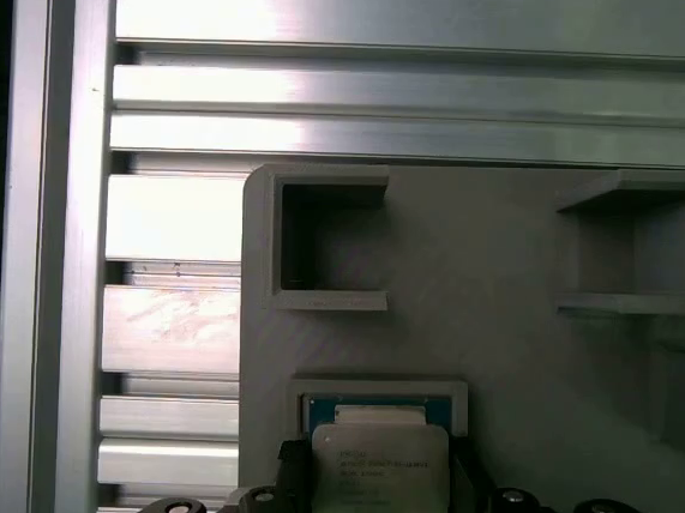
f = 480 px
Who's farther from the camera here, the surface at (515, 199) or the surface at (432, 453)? surface at (515, 199)
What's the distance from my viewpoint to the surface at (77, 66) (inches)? 7.0
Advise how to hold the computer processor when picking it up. By its edges, avoiding the contacts
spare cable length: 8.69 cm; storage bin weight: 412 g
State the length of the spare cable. 8.69 cm
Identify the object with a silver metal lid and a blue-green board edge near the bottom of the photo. It is a computer processor (CPU).
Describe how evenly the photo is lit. The lighting is uneven, with bright glare on the left and darker areas at the lower right.
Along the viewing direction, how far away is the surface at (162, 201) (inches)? 6.8
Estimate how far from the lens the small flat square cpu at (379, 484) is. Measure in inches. 5.6
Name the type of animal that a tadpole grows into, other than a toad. A frog
